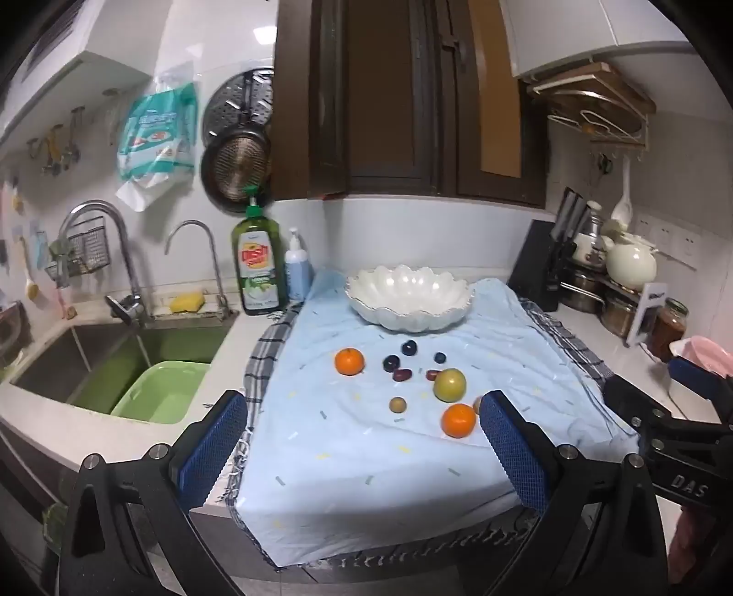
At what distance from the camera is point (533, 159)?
27.84 inches

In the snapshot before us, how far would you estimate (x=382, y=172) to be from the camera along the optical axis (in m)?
0.781

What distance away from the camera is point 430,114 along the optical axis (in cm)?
69.3

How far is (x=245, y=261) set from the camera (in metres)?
0.581

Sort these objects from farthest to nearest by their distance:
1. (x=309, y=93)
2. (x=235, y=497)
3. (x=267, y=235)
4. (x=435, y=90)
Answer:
1. (x=435, y=90)
2. (x=267, y=235)
3. (x=309, y=93)
4. (x=235, y=497)

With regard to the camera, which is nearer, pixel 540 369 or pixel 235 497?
pixel 235 497

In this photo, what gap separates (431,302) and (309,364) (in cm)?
34.8

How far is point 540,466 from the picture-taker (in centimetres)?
6.1

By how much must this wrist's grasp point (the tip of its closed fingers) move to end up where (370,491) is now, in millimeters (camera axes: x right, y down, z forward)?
(8, 157, 125)

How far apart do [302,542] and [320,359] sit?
30.5cm

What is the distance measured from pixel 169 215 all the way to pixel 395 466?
78.9 cm

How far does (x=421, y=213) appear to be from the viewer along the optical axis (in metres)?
0.699

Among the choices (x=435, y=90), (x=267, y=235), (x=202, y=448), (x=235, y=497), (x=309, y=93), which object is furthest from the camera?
(x=435, y=90)

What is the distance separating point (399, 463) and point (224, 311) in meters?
0.549

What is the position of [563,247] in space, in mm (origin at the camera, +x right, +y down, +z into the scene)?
(491, -156, 548)

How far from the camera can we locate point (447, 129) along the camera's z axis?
65.7cm

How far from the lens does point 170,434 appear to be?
0.304 meters

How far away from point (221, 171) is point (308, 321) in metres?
0.418

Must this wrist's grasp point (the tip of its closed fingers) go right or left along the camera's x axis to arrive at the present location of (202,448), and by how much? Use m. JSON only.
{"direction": "left", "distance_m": 0.051}

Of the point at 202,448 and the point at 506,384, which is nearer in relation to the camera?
the point at 202,448

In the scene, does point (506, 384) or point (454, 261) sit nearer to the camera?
point (506, 384)

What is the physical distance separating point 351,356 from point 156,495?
39.8cm

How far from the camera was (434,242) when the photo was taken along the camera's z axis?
2.423 feet

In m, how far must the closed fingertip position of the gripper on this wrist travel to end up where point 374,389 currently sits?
0.296

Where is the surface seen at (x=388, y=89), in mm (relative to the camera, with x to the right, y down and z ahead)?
(77, -676, 658)

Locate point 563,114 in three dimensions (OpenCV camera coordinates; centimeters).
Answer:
(52.8, -51.9, 45.9)

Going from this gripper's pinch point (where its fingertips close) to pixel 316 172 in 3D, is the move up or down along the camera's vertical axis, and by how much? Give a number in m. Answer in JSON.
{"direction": "up", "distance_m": 0.256}
